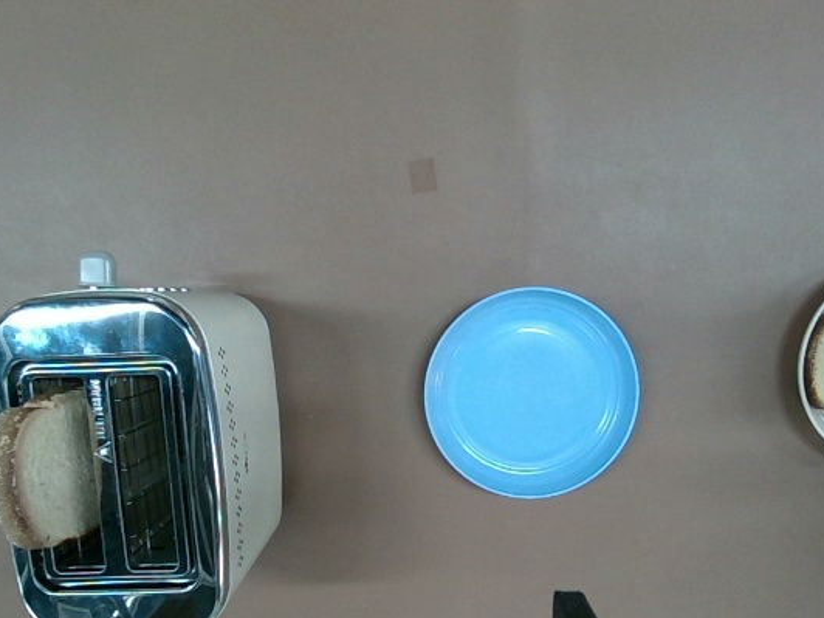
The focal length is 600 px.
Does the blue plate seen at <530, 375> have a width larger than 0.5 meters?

No.

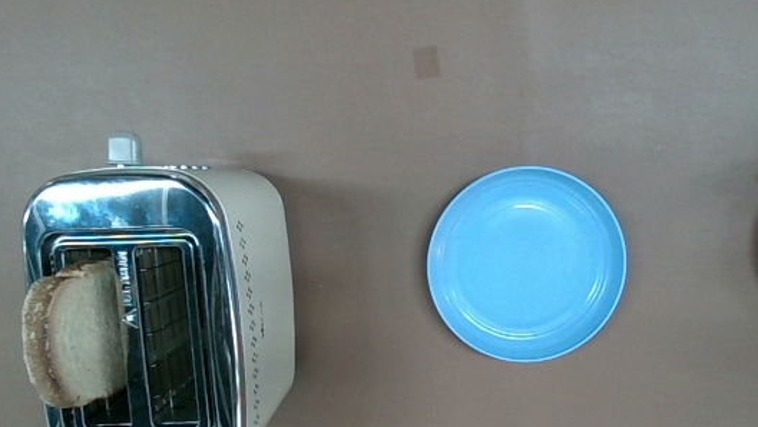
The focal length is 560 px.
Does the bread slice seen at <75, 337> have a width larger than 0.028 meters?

Yes.

